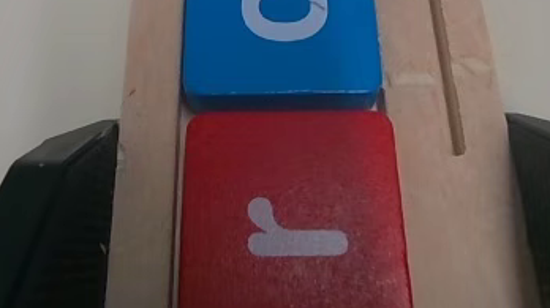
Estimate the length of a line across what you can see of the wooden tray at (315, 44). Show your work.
Actual span ≈ 5.6 cm
Opposite edges: (128, 44), (489, 44)
Span in the image = 489 - 128 = 361 px
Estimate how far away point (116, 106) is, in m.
0.10
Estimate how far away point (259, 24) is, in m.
0.09
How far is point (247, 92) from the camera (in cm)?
8.4
